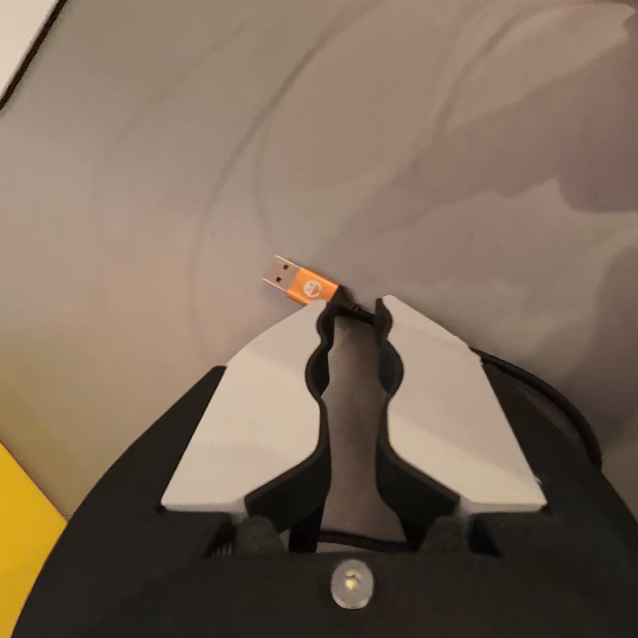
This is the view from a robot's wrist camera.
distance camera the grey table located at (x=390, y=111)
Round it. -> The camera is 0.15m from the grey table located at (x=390, y=111).
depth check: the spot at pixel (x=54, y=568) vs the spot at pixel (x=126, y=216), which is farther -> My answer is the spot at pixel (x=126, y=216).
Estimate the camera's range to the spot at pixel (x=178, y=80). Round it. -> Roughly 0.18m.
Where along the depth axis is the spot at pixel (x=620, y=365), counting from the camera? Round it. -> The spot at pixel (x=620, y=365) sits about 0.12m away.
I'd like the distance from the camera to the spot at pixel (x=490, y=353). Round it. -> 0.14m, roughly.
